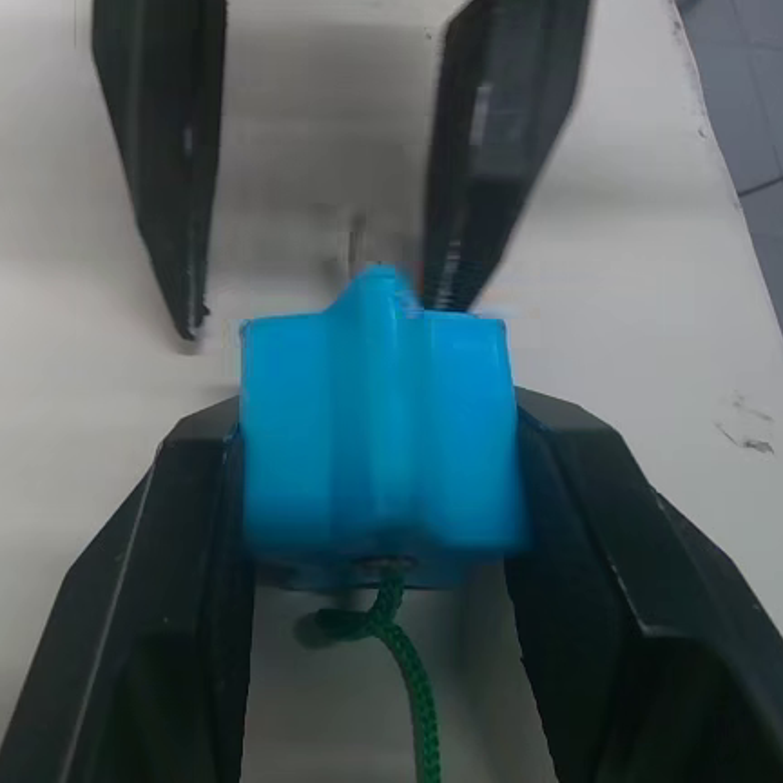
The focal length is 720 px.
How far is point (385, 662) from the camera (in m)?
0.088
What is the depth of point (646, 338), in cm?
11.3
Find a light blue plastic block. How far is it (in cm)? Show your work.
Pixel: (377, 412)
Opposite edges: (376, 267), (386, 557)
Size in pixels = √((386 - 376)² + (557 - 267)²) = 290 px
Actual size ≈ 3.1 cm
Depth = focal length · actual size / size in pixels = 720 · 3.1 / 290 = 7.7 cm
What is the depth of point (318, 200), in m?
0.123
